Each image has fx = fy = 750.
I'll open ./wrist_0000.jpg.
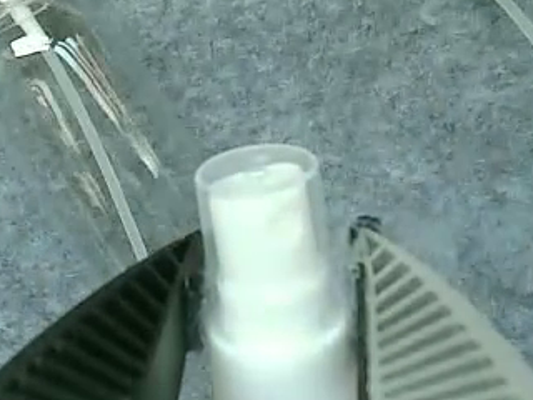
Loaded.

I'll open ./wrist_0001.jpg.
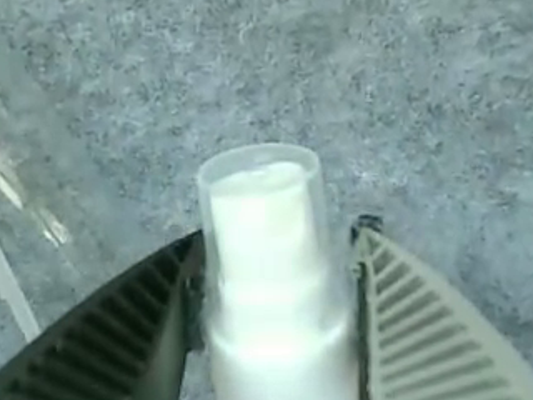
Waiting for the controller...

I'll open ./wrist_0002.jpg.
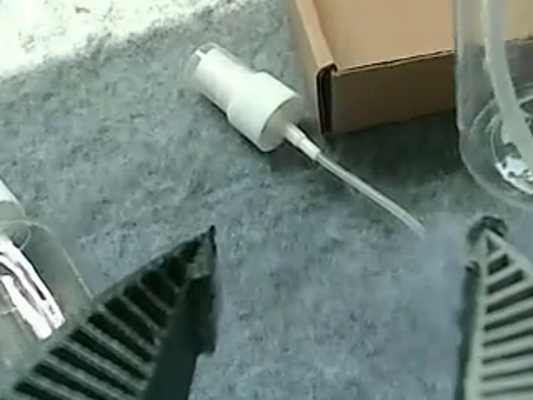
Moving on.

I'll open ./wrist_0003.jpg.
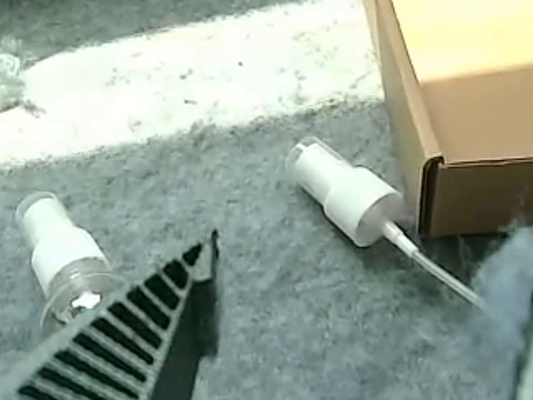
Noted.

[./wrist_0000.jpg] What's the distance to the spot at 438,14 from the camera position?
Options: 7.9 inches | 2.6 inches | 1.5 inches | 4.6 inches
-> 7.9 inches
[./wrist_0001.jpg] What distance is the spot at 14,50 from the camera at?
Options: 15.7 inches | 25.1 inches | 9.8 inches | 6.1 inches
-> 6.1 inches
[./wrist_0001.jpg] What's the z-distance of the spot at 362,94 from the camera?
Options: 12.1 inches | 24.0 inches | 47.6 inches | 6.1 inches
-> 6.1 inches
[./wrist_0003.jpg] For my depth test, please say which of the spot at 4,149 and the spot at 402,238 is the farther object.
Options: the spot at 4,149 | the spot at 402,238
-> the spot at 4,149
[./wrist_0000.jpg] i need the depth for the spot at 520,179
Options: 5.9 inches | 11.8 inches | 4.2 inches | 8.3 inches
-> 8.3 inches
